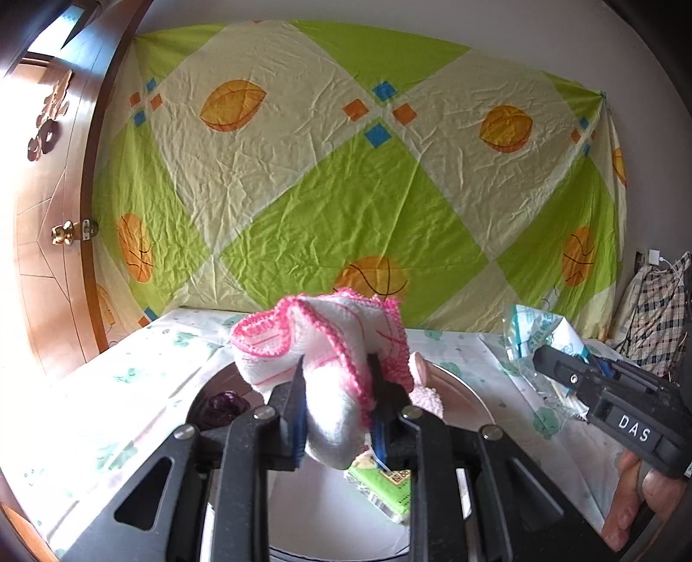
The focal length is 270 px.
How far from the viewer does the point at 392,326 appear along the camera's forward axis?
0.463 ft

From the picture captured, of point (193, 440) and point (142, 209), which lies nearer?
point (193, 440)

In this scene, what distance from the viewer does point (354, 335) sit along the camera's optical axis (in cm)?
10.7

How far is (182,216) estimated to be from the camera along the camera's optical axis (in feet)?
1.53

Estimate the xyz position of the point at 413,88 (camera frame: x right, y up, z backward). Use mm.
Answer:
(143, 397, -376)

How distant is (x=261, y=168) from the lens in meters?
0.44

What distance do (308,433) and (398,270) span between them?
1.409 ft

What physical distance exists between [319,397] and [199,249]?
1.662 ft

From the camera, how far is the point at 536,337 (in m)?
0.14

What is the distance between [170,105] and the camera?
0.39m

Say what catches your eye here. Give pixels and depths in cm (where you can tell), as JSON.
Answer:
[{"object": "basketball-print bedsheet", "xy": [346, 182], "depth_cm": 44.0}, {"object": "wooden door", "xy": [47, 241]}]

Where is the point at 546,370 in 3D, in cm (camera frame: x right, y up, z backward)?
(13.5, -4.8, -12.7)

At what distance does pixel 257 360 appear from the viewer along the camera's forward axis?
104 millimetres

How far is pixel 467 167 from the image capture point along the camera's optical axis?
0.42 metres

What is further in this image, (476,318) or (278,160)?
(476,318)

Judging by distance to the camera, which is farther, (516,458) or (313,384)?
(313,384)

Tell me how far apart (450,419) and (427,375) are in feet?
0.20

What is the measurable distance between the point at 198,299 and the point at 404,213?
47.1 centimetres
